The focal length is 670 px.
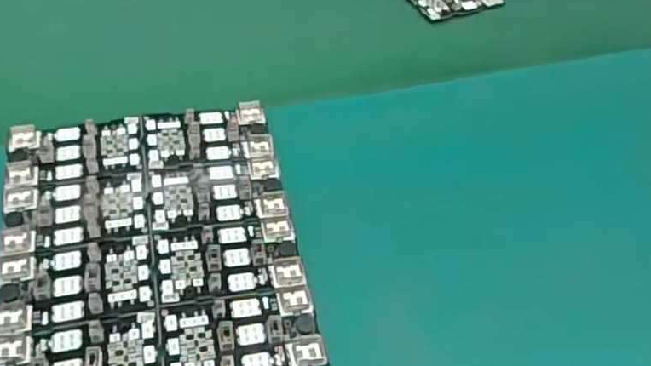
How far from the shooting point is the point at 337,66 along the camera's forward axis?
68.8cm

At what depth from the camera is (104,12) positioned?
25.94 inches

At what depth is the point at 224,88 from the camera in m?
0.688

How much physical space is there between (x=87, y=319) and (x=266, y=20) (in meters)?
0.388

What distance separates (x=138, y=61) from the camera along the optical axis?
0.664 meters

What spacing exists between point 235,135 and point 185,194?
6.9 cm

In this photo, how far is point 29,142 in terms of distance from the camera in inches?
19.56

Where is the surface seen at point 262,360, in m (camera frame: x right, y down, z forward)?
(-0.040, 0.108, 0.416)

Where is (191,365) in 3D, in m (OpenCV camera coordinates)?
(-0.081, 0.109, 0.407)

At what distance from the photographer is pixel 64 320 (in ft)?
1.369

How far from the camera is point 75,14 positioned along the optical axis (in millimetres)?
649

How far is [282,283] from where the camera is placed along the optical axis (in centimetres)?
45.1

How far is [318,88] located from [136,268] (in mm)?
315

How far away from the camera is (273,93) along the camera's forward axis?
69.1 cm

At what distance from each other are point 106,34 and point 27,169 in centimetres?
22.1

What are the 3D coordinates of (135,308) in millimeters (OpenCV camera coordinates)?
(-120, 79, 426)
